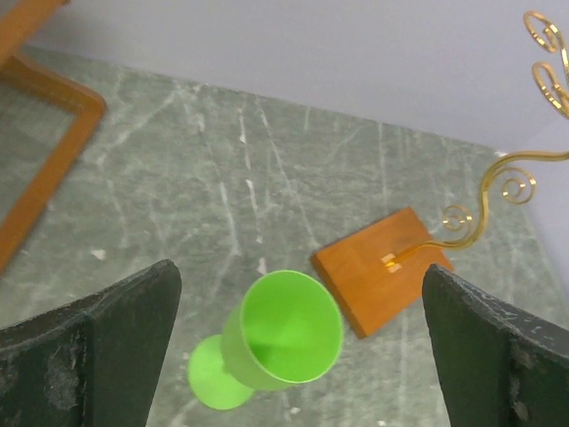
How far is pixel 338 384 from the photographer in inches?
18.80

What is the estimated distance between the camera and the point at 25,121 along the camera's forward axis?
46.8 cm

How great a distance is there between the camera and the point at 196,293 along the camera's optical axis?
462 millimetres

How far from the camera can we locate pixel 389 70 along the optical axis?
0.654 meters

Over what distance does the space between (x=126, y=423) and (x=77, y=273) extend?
1.145ft

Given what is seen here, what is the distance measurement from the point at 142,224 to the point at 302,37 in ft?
1.068

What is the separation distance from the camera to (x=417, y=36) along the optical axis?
603 millimetres

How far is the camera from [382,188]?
0.673 metres

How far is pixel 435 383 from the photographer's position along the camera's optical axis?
0.532m

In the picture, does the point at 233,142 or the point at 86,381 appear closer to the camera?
the point at 86,381

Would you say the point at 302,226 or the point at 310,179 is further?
the point at 310,179

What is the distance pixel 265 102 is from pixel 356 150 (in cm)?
16.6

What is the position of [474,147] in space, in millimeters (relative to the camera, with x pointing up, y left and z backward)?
(139, -400, -864)

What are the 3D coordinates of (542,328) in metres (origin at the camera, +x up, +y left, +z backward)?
(-0.024, -0.055, -0.085)

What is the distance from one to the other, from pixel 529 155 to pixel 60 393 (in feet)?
1.433

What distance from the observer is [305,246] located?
0.553m
